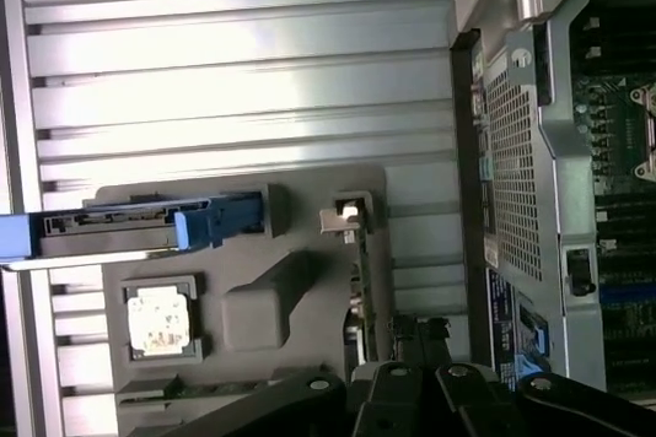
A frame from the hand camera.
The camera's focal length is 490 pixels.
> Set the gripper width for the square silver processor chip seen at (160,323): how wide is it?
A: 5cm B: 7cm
A
